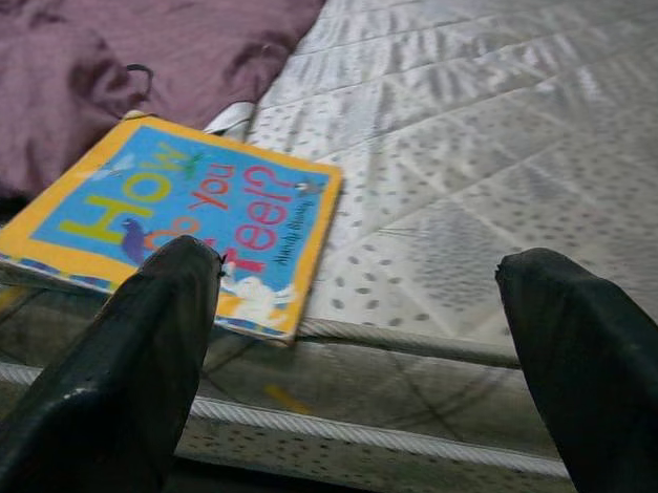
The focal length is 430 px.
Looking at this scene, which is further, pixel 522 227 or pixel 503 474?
pixel 522 227

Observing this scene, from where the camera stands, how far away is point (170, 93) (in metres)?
0.40

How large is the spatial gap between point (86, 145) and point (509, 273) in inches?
12.93

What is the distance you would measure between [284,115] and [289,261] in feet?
0.66

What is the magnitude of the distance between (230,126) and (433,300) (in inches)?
9.40

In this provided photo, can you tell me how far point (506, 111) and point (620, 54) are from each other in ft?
1.01

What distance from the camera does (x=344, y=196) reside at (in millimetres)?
349

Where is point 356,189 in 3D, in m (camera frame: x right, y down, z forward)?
(0.022, -0.047, 0.356)

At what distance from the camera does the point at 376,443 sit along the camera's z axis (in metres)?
0.28

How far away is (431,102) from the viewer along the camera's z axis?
1.543 ft

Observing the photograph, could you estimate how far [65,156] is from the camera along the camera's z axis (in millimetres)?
306

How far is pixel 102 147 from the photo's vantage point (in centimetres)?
32.6

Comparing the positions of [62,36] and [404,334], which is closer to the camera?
[404,334]

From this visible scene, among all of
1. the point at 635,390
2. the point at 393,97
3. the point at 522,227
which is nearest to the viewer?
the point at 635,390

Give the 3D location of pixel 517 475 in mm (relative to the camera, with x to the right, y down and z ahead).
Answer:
(125, 152, 285)

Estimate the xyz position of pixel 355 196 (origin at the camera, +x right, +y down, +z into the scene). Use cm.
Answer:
(2.1, -4.0, 35.0)

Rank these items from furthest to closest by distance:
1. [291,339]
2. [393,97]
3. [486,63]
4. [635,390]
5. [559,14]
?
[559,14] > [486,63] > [393,97] > [291,339] > [635,390]

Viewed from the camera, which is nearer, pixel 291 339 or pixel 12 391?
pixel 291 339

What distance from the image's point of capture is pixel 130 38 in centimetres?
47.8

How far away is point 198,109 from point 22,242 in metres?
0.19

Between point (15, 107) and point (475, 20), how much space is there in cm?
64.3

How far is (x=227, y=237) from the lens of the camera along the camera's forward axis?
0.29m

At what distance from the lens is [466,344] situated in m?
0.26
